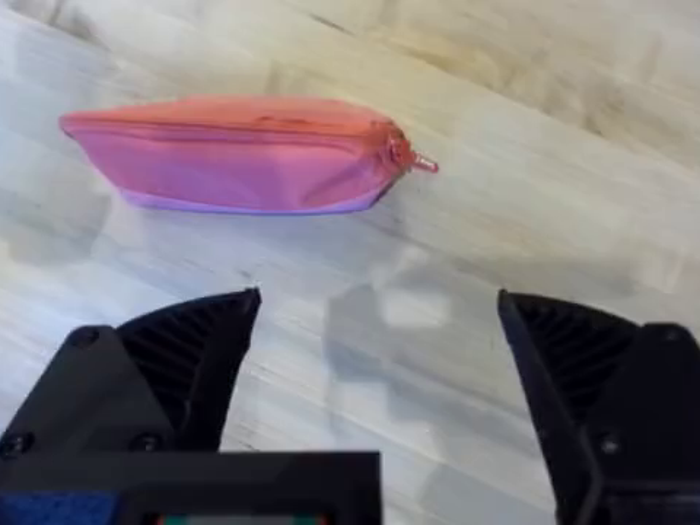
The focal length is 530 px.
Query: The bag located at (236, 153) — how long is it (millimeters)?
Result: Probably 236 mm.
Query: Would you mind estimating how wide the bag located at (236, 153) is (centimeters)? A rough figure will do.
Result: The bag located at (236, 153): about 8 cm.
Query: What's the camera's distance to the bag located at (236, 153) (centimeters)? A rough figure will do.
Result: Somewhere near 34 cm.
